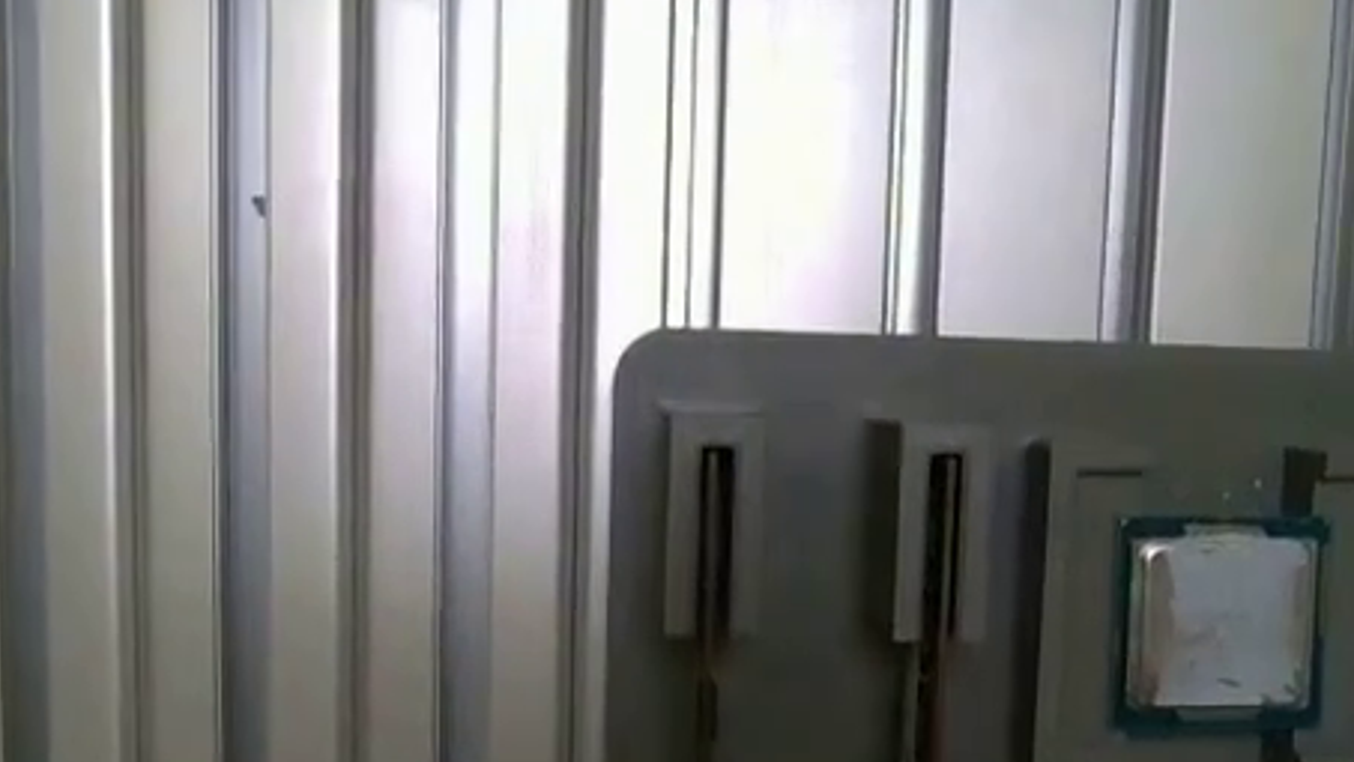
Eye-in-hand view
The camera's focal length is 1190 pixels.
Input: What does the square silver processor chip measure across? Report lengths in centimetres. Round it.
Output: 3 centimetres
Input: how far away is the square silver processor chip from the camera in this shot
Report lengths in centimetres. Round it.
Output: 20 centimetres
